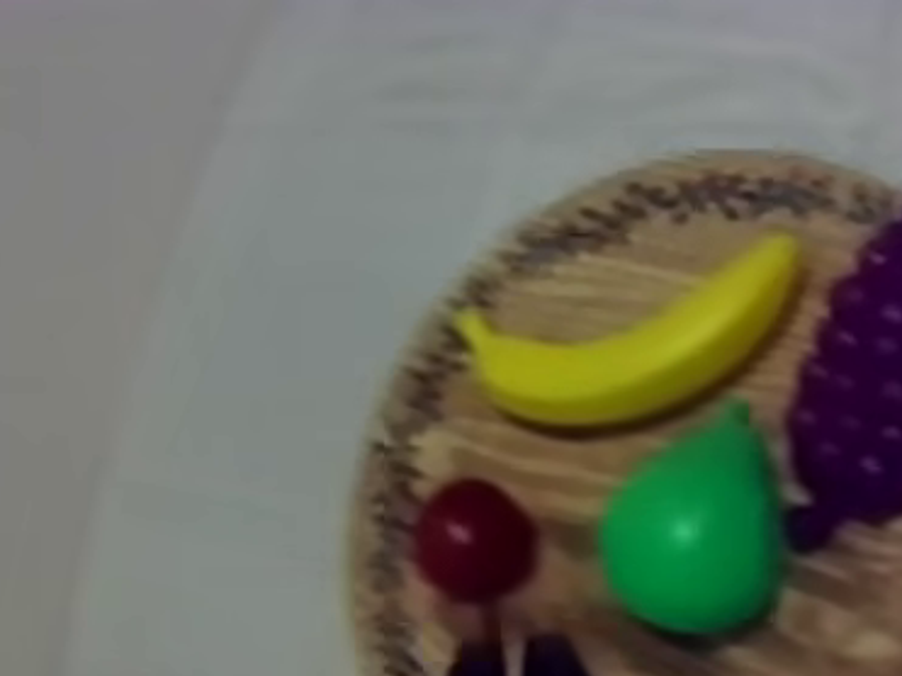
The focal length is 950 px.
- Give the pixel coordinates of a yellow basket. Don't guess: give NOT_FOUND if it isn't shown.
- NOT_FOUND
